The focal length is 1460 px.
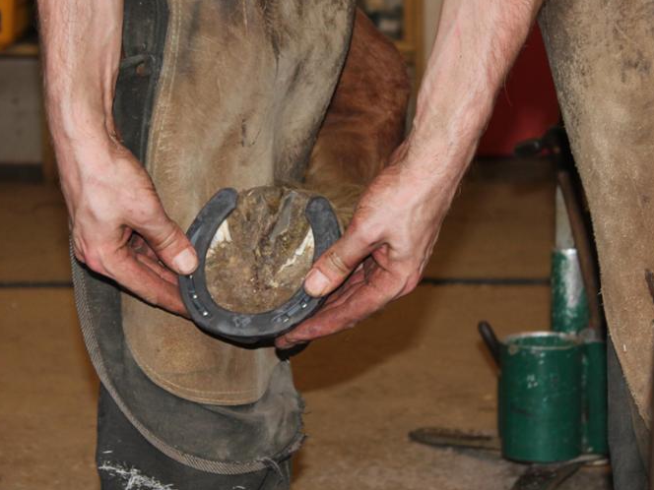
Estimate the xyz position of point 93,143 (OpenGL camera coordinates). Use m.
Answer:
(-0.24, 0.11, -1.51)

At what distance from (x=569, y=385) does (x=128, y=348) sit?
928 mm

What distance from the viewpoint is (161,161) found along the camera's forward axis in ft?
5.66

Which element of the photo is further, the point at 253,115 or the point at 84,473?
the point at 84,473

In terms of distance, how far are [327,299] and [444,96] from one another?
11.5 inches

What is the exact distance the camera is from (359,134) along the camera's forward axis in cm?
205

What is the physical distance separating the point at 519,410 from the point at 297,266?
34.0 inches

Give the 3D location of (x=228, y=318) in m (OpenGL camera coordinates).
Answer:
(-0.11, -0.08, -1.62)

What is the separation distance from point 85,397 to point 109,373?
104cm

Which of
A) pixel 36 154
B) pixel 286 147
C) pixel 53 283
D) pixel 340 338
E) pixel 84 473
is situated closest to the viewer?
pixel 286 147

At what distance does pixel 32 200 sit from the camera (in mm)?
4706

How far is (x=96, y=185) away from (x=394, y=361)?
5.12ft

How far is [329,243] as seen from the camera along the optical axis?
1615 millimetres

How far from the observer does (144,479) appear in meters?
1.79

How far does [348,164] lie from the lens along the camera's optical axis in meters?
2.01

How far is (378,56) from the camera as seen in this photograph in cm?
217

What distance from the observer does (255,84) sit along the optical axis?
178 cm

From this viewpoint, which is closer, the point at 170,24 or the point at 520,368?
the point at 170,24

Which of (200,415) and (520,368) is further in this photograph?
(520,368)

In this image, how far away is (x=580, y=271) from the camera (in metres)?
2.55

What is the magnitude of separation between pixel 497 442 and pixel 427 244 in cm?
107

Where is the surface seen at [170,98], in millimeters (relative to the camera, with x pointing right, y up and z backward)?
(-185, 173, -1725)

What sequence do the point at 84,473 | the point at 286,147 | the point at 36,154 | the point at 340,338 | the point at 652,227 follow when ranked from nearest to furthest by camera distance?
the point at 652,227 → the point at 286,147 → the point at 84,473 → the point at 340,338 → the point at 36,154
